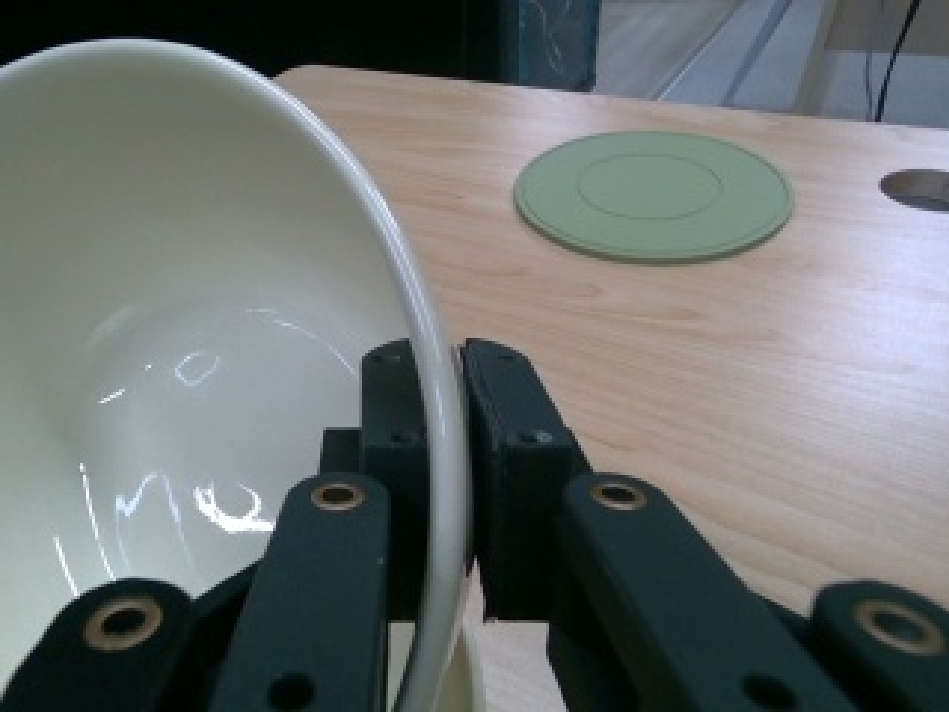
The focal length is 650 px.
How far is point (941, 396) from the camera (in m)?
0.26
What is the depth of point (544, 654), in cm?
20.6
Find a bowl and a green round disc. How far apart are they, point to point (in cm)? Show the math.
Bowl: at (108, 280), depth ≈ 16.8 cm
Green round disc: at (645, 197), depth ≈ 38.8 cm
Difference across the image ≈ 24.1 cm
Depth difference = 38.8 - 16.8 = 22.0 cm
Distance = sqrt(difference across the image^2 + depth difference^2) = sqrt(24.1^2 + 22.0^2) = 32.6 cm
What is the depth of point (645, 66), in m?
2.15
